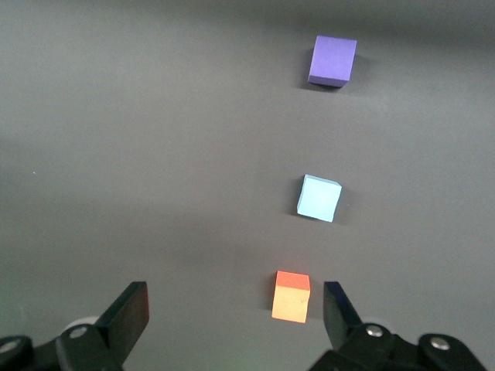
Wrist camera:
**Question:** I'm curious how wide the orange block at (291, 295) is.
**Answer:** approximately 6.1cm

